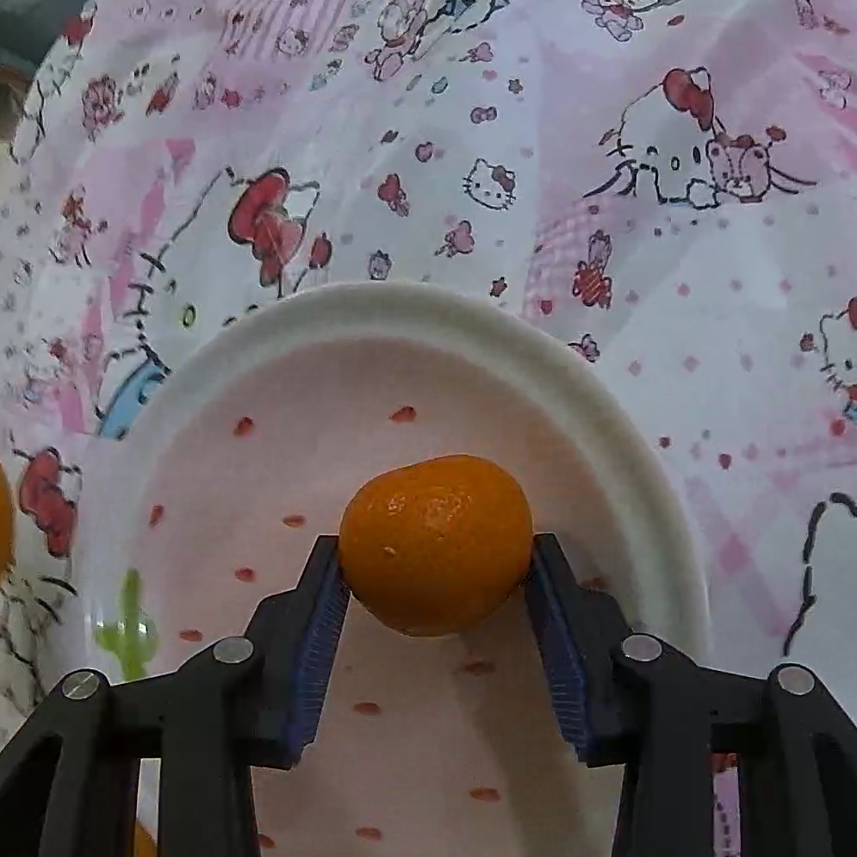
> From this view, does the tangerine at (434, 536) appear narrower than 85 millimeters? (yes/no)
yes
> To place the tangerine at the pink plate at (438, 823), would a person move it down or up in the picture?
down
